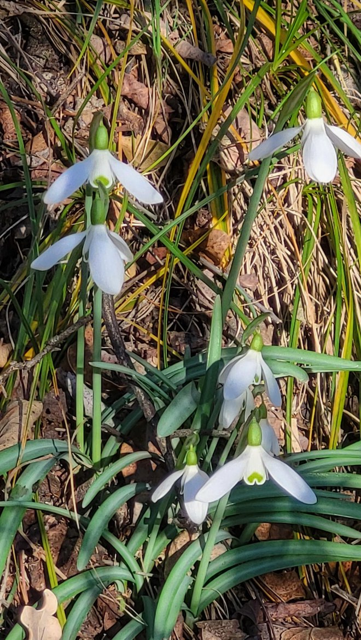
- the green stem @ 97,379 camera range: 346mm
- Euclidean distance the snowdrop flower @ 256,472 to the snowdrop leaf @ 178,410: 53mm
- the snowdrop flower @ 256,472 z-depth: 298mm
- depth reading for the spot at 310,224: 437mm
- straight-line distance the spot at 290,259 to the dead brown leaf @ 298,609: 164mm
